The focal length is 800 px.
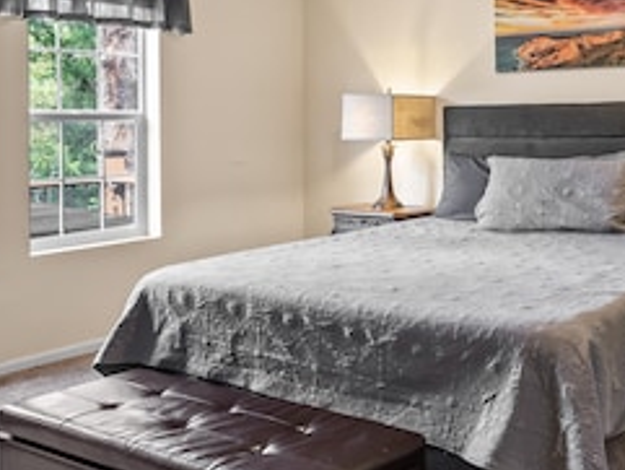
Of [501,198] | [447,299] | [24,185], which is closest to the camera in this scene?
[447,299]

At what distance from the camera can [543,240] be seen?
3.37 metres

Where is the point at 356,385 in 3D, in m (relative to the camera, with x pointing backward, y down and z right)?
(-2.43, 0.43, 0.14)

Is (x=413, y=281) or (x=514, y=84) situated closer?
(x=413, y=281)

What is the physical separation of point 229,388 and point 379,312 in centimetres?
60

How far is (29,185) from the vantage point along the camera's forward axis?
456 cm

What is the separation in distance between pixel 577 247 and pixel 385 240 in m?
0.88

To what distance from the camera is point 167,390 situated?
268 cm

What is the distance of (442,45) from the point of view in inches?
190

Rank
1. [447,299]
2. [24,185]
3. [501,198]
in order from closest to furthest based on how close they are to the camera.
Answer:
1. [447,299]
2. [501,198]
3. [24,185]

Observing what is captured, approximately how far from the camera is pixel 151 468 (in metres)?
2.25

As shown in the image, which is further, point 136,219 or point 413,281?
point 136,219

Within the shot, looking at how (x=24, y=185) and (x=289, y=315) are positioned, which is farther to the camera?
(x=24, y=185)

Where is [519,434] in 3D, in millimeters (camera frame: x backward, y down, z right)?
(-2022, 504, 525)

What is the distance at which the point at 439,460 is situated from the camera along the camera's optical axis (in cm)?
230

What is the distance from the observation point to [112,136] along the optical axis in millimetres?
4997

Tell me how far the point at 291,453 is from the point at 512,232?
187cm

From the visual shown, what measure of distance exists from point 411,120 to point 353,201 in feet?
3.05

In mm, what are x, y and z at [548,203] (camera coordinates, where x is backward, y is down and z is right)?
(-3623, -135, 1098)

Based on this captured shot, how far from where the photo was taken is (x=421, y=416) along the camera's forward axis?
2.28 meters

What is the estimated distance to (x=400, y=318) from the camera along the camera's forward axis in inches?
91.7

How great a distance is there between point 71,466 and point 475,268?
133cm

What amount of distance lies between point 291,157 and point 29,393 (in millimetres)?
2268
